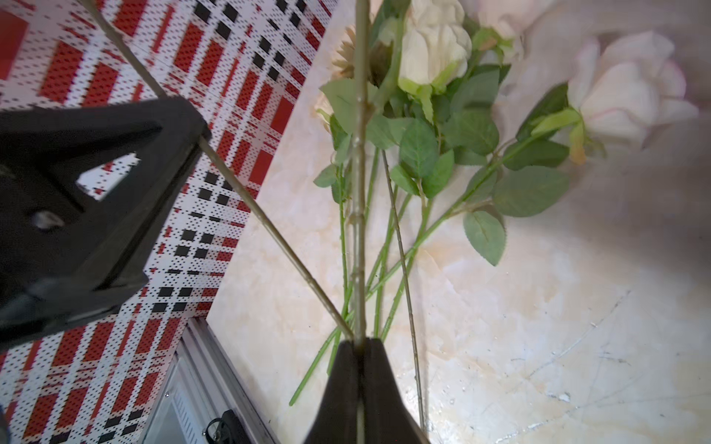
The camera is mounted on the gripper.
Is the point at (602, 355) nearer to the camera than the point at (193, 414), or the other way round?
the point at (602, 355)

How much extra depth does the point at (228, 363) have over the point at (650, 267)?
about 0.240 m

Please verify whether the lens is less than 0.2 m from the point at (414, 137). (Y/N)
N

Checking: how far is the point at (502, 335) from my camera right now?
about 0.224 m

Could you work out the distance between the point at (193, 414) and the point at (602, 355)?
about 0.580 m

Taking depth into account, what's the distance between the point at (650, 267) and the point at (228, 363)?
about 0.536 m

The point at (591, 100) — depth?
about 0.193 m

